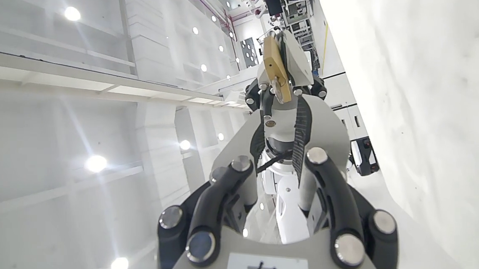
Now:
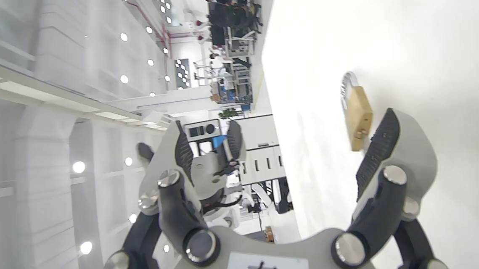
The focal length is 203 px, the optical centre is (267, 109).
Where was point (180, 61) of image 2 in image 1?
[245, 41]
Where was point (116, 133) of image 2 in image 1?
[207, 114]
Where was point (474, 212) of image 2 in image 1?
out of view
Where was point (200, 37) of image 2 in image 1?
[257, 11]
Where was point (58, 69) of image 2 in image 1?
[152, 70]
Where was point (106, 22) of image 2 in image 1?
[178, 21]
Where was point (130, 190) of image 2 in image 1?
hidden
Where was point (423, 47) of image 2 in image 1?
out of view
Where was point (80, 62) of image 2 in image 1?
[167, 60]
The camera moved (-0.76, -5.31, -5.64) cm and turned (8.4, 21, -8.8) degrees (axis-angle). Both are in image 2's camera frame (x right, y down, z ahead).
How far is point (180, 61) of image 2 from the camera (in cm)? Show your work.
Match in image 1: (245, 41)
Lens distortion: small
With the camera's turn undone = (245, 41) rotated by (-8.4, -21, 8.8) degrees = (175, 59)
Shift in x = 175 - 180 = -5 px, too small to triangulate
Depth by eye ≈ 578.0 cm
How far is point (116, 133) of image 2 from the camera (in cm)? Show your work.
Match in image 1: (207, 114)
Lens distortion: too large to triangulate
Depth by eye ≈ 401.3 cm
